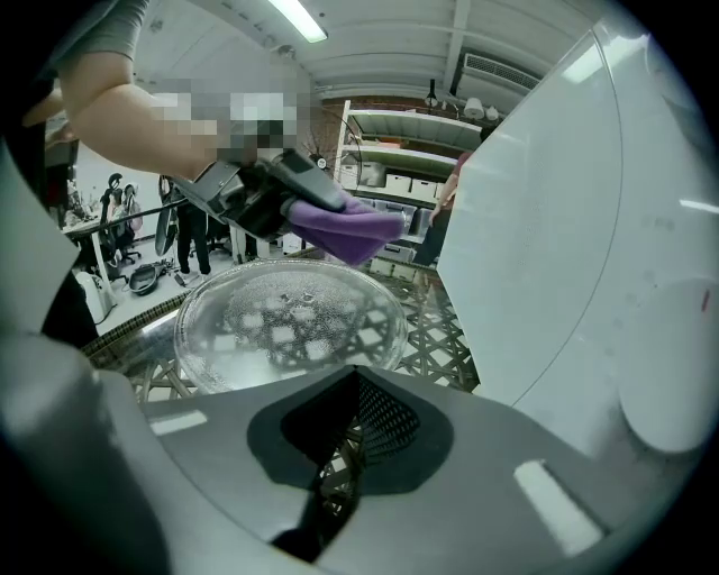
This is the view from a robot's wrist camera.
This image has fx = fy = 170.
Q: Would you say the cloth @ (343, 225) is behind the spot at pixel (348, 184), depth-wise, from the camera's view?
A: no
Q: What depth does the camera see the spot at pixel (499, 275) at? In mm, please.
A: About 120 mm.
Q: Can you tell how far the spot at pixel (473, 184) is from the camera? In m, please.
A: Depth: 0.214 m.
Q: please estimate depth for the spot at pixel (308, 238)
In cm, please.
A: 18.8 cm.
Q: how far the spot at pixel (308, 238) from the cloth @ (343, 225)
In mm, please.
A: Somewhere around 53 mm.
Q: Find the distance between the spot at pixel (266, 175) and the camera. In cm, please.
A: Estimated at 14.4 cm.
